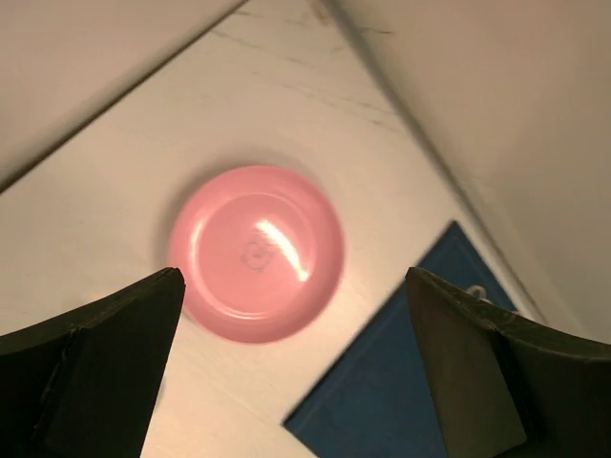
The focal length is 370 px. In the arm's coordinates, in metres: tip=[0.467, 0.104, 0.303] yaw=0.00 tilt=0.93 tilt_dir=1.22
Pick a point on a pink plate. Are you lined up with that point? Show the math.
Pink plate: at (258, 240)
Going straight down, the gripper lands at: (196, 241)
Error right in the image ~ 0.069 m
Error up in the image ~ -0.002 m
Image right, in the arm's axes = (cos(yaw), sin(yaw)) = (cos(0.00), sin(0.00)) = (1.000, 0.000)
Image up, in the arm's axes = (-sin(yaw), cos(yaw)) = (0.000, 1.000)
Move = error right * image right + error up * image up = 0.069 * (1.000, 0.000) + (-0.002) * (0.000, 1.000) = (0.069, -0.002) m
New position = tip + move = (0.467, 0.104) + (0.069, -0.002) = (0.536, 0.102) m
Length of the move = sqrt(0.069**2 + (-0.002)**2) = 0.069 m
Lined up (within 0.02 m)? 0.069 >= 0.02, so no
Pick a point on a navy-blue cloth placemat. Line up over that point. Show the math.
Navy-blue cloth placemat: at (369, 409)
Going straight down, the gripper lands at: (196, 241)
Error right in the image ~ 0.227 m
Error up in the image ~ -0.242 m
Image right, in the arm's axes = (cos(yaw), sin(yaw)) = (cos(0.00), sin(0.00)) = (1.000, 0.000)
Image up, in the arm's axes = (-sin(yaw), cos(yaw)) = (0.000, 1.000)
Move = error right * image right + error up * image up = 0.227 * (1.000, 0.000) + (-0.242) * (0.000, 1.000) = (0.227, -0.242) m
New position = tip + move = (0.467, 0.104) + (0.227, -0.242) = (0.694, -0.138) m
Length of the move = sqrt(0.227**2 + (-0.242)**2) = 0.332 m
Lined up before moving (within 0.02 m)? 0.332 >= 0.02, so no
